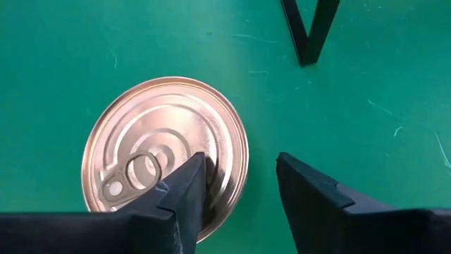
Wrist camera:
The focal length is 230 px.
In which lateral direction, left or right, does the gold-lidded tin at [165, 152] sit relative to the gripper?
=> left
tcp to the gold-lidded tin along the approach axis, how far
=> ~1.1 cm
